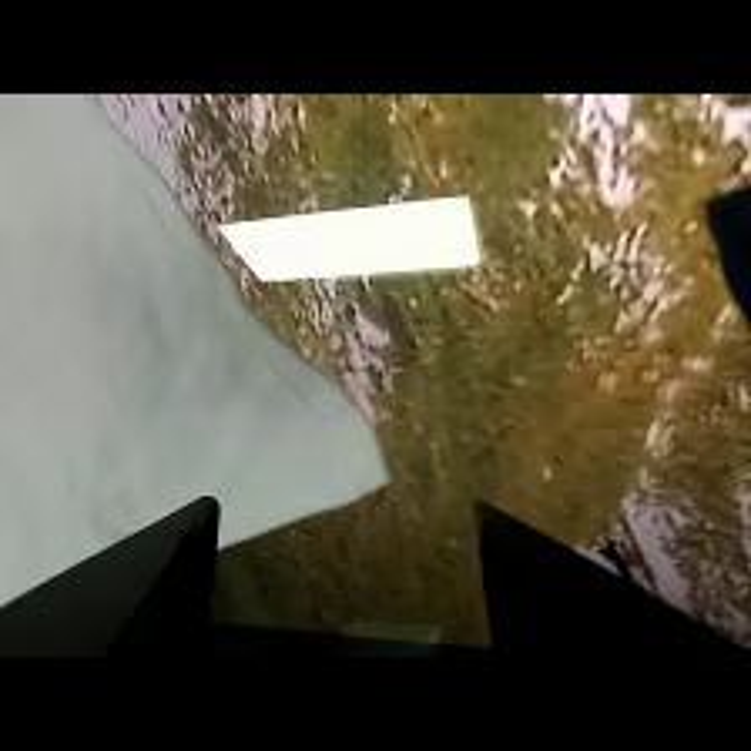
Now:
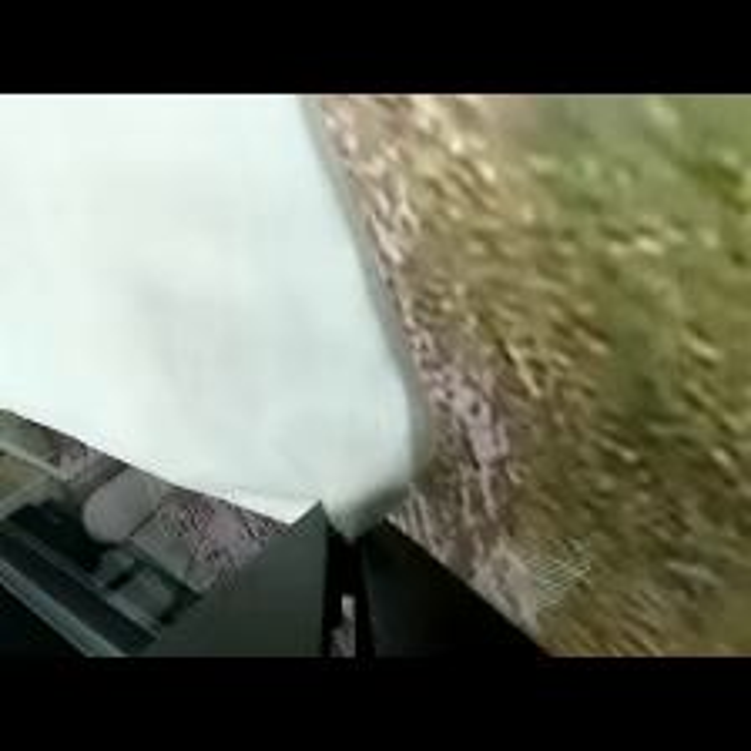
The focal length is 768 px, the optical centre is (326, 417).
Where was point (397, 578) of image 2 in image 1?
on the gripper
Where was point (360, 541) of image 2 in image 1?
on the gripper
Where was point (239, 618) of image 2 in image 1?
on the gripper
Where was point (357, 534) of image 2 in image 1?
on the gripper
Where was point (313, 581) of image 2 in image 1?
on the gripper
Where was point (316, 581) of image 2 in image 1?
on the gripper
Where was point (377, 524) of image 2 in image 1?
on the gripper
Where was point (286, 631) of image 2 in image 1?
on the gripper
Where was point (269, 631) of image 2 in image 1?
on the gripper
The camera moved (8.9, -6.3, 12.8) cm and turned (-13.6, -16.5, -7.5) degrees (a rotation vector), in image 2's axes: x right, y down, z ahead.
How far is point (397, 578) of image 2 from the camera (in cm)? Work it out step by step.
In image 1: it moves with the camera, so can't triangulate
Depth by eye ≈ 12.1 cm
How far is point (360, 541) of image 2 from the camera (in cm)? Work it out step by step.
In image 1: it moves with the camera, so can't triangulate
Depth by eye ≈ 14.1 cm
